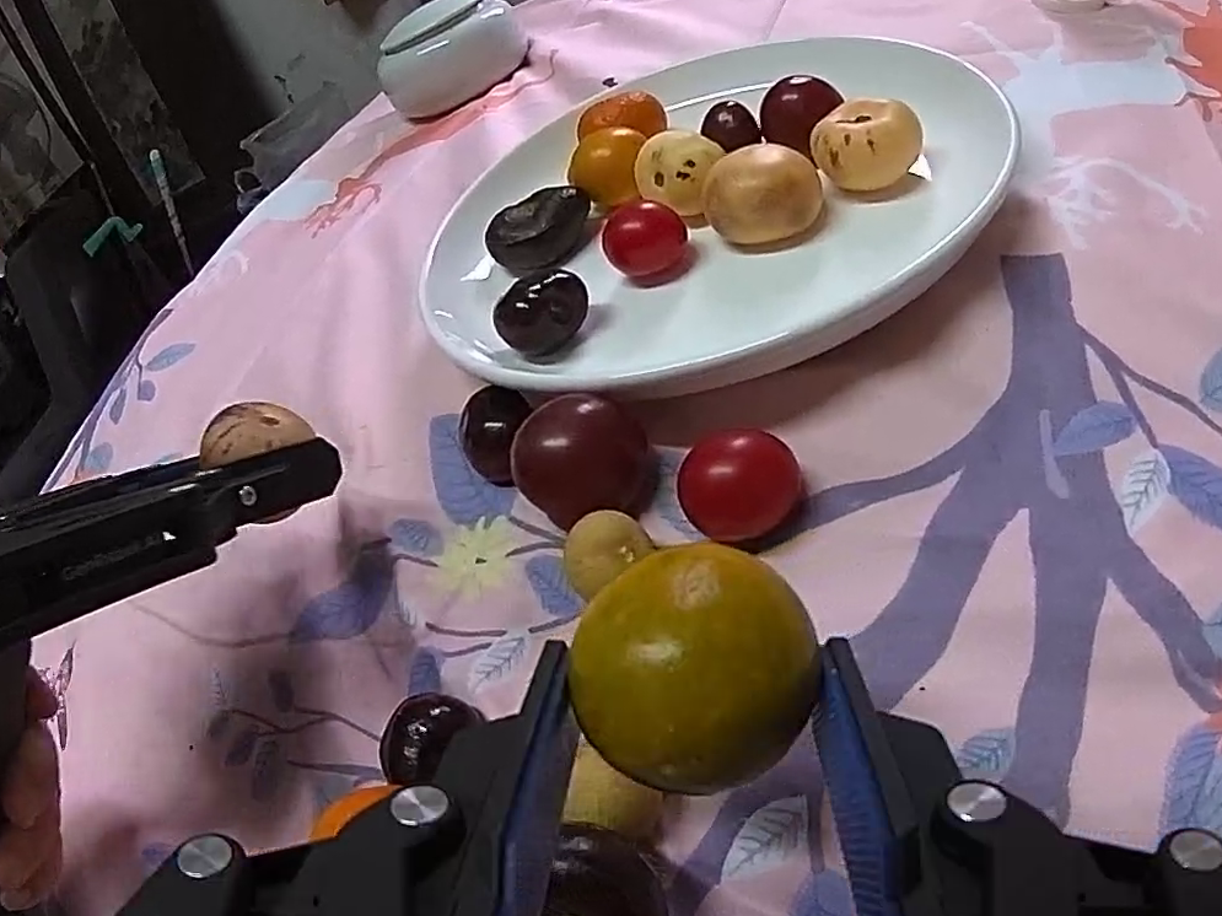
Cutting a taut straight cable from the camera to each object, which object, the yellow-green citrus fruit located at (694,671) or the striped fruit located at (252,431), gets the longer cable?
the striped fruit

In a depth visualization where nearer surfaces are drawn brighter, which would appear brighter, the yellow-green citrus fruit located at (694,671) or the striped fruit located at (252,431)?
the yellow-green citrus fruit

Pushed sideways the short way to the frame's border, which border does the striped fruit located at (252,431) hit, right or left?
left

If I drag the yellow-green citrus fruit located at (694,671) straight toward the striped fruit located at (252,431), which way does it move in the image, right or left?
left

